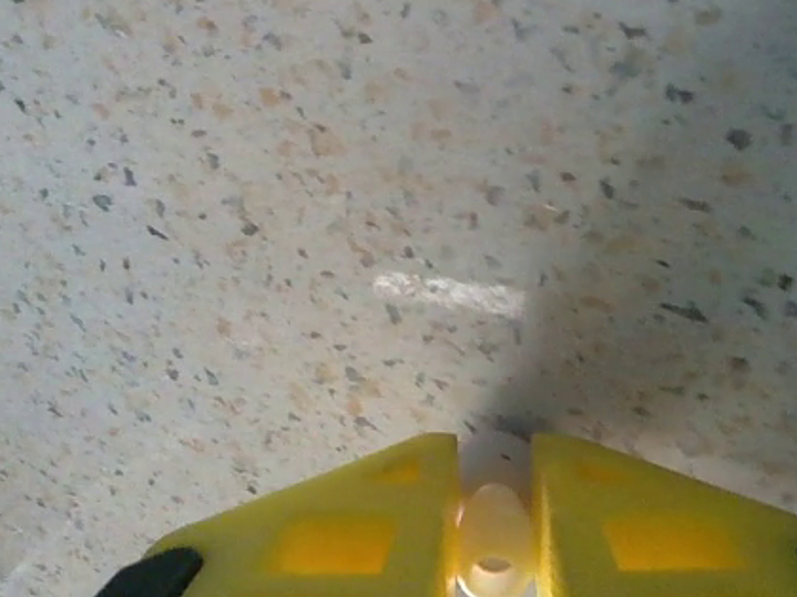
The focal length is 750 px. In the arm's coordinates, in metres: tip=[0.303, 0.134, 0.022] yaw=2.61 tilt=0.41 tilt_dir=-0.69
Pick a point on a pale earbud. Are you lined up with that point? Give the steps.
Pale earbud: pixel (494, 548)
Spot straight below the gripper: (494, 470)
Gap right in the picture: about 0.002 m
Gap up in the picture: about -0.006 m
Picture right, in the arm's axes = (cos(yaw), sin(yaw)) = (cos(2.61), sin(2.61)) = (-0.862, 0.507)
Picture up, in the arm's axes = (-sin(yaw), cos(yaw)) = (-0.507, -0.862)
Move = gap right * picture right + gap up * picture up = 0.002 * (-0.862, 0.507) + (-0.006) * (-0.507, -0.862) = (0.001, 0.006) m
New position = tip + move = (0.303, 0.134) + (0.001, 0.006) = (0.304, 0.140) m
Distance to move = sqrt(0.001^2 + 0.006^2) = 0.006 m
Lined up (within 0.02 m)? 0.006 < 0.02, so yes
